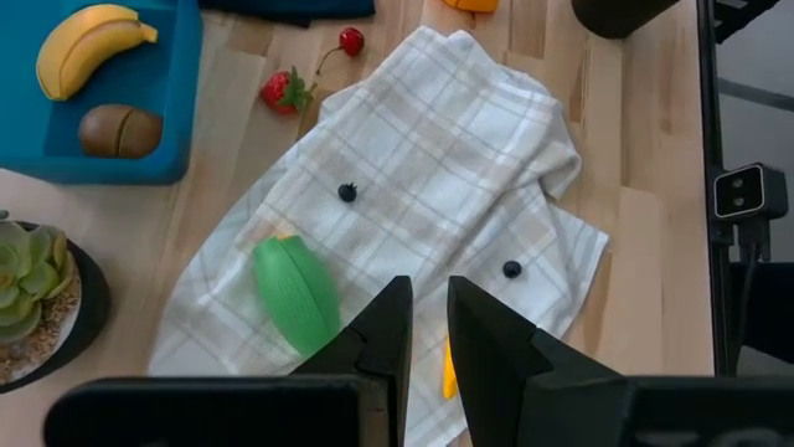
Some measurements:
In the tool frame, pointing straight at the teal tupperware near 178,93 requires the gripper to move up.
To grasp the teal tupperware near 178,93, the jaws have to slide left.
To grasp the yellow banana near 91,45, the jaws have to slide left.
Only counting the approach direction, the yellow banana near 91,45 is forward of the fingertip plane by 0.239 meters.
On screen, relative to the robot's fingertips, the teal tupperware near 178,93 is higher.
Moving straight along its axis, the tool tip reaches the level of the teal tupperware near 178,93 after 0.213 meters.
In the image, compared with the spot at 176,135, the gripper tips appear lower.
